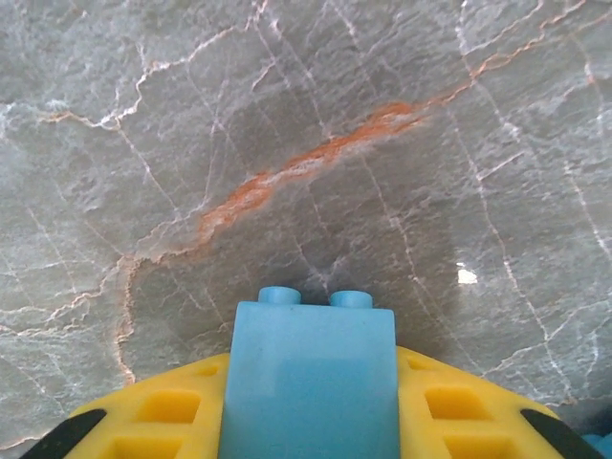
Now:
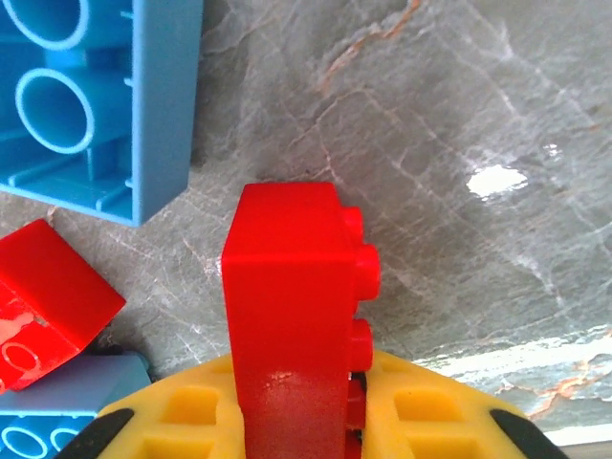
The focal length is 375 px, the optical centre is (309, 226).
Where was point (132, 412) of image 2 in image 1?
on the gripper
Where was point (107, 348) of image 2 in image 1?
out of view
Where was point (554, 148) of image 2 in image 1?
out of view
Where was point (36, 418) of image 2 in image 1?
out of view
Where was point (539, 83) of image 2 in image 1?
out of view
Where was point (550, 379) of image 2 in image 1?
out of view
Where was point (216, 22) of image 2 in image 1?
out of view
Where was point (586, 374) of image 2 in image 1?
out of view
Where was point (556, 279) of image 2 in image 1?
out of view
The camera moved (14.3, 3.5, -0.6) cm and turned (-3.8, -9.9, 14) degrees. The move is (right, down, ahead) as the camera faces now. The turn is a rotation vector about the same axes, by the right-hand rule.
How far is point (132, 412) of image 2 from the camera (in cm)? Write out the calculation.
In image 1: it moves with the camera, so can't triangulate
Depth by eye ≈ 6.2 cm
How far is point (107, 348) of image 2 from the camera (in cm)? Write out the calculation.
In image 1: out of view, so can't triangulate
Depth by eye ≈ 11.4 cm
